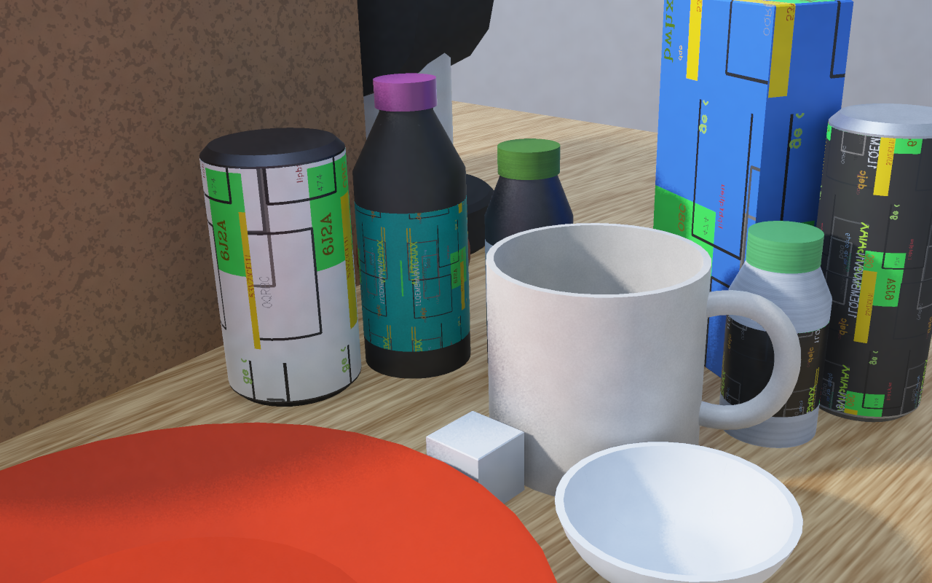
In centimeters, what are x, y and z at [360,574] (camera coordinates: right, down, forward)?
(-3.6, 9.8, 32.8)

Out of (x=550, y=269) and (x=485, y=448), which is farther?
(x=550, y=269)

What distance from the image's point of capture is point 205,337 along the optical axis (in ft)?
1.678

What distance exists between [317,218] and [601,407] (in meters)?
0.155

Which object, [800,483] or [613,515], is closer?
[613,515]

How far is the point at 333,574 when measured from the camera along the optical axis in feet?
1.082

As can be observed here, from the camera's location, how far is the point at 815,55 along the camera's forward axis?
0.405 m

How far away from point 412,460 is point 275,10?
268 millimetres

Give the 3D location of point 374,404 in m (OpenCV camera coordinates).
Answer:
(-0.044, 0.054, 0.454)

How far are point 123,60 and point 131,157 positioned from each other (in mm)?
45

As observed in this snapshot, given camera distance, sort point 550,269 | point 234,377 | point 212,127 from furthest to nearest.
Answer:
point 212,127, point 234,377, point 550,269

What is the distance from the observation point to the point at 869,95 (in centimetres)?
260.4

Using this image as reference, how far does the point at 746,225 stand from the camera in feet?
1.411

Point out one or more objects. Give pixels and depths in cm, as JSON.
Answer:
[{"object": "bottle", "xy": [412, 235], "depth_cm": 45.1}]

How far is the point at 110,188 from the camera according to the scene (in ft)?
1.468

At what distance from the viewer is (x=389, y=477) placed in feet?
1.186

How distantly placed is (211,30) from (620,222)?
34.8cm

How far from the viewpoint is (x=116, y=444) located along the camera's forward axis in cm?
38.2
